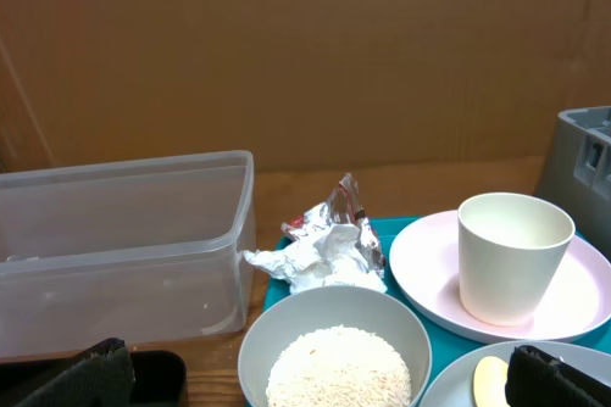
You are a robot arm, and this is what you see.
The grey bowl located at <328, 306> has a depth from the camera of 30.2 centimeters.
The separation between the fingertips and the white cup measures 27.2 centimeters.
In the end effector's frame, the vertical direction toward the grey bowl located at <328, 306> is down.
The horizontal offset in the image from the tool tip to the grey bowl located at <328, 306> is 0.6 centimeters to the right.
